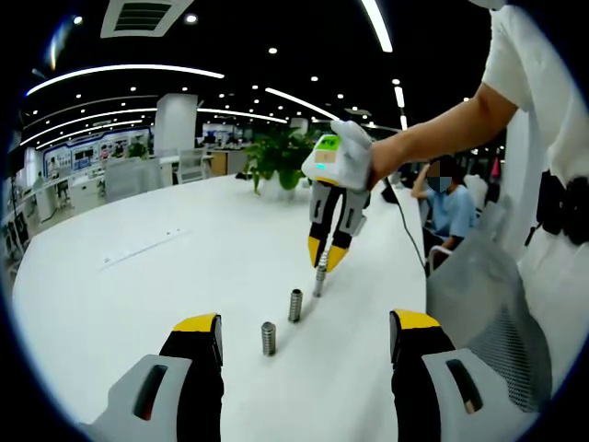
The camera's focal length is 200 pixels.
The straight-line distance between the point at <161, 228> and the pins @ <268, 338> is 0.472 meters.
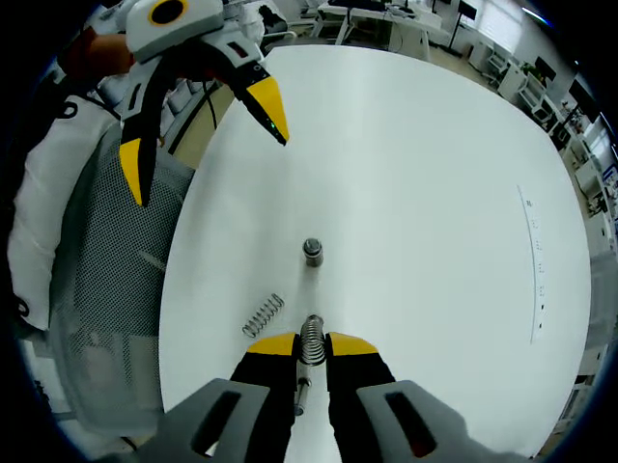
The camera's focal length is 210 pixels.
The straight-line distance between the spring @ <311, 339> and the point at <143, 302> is 0.270 meters.
